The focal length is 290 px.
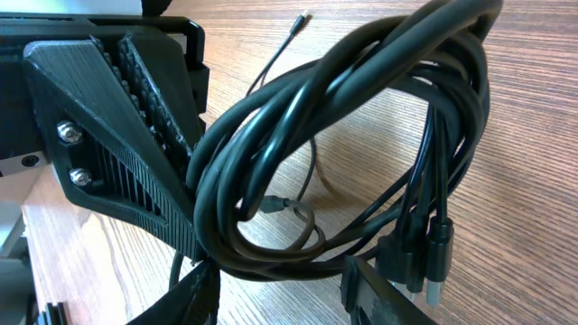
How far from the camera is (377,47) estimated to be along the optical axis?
63 millimetres

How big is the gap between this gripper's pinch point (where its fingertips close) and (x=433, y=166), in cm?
6.1

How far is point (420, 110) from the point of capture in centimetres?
21.8

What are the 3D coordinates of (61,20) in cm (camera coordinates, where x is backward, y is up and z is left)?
(-10.6, 5.2, 8.2)

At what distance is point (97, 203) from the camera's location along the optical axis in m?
0.111

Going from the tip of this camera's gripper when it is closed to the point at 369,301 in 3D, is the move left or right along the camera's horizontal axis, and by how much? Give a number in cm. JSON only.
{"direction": "right", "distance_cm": 2.1}

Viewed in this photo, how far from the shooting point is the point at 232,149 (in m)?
0.068

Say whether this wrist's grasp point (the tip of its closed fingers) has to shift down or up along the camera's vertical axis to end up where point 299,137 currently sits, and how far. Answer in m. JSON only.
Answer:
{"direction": "up", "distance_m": 0.040}

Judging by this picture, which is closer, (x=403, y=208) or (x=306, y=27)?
(x=403, y=208)

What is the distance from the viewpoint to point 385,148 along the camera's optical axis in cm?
22.4

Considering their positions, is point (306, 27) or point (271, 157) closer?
point (271, 157)

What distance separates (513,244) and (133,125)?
7.77 inches

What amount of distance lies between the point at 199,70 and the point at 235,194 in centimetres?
10.2

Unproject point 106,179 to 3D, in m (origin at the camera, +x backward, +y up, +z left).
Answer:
(-0.112, -0.007, 0.069)

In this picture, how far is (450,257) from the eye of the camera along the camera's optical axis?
0.107 m

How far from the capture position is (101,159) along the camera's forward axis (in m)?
0.109

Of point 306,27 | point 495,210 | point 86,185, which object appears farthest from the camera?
point 306,27

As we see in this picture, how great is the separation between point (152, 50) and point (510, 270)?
207 mm

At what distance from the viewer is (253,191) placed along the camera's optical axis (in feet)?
0.225

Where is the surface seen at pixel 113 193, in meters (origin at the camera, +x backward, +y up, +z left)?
(-0.111, -0.012, 0.066)

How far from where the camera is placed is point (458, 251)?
6.93 inches

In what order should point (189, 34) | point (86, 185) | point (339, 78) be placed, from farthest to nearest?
point (189, 34)
point (86, 185)
point (339, 78)

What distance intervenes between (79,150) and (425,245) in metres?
0.132

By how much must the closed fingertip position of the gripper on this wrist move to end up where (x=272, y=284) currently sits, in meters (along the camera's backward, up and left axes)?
(-0.145, -0.066, 0.011)

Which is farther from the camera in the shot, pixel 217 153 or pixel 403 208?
pixel 403 208

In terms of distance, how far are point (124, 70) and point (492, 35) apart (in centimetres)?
23.6

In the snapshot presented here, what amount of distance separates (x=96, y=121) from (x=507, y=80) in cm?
23.2
